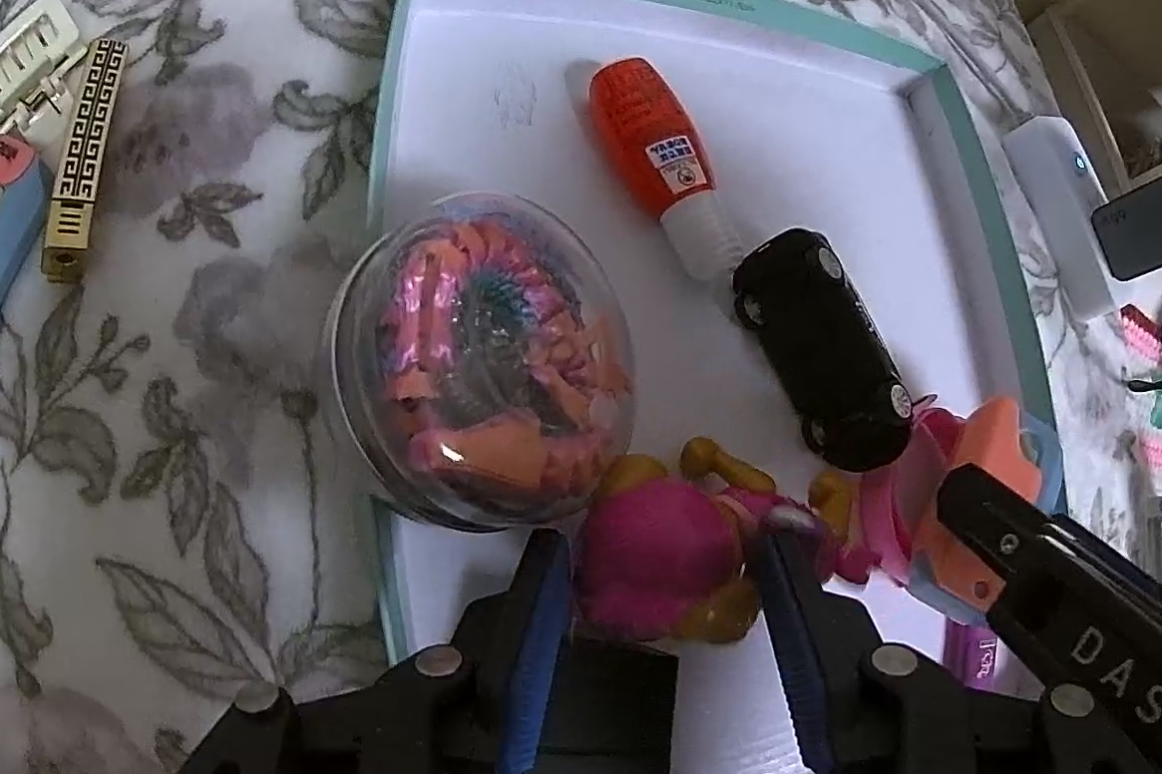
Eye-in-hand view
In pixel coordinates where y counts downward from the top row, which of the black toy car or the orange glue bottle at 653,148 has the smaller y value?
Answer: the orange glue bottle
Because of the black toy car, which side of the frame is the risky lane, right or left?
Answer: right
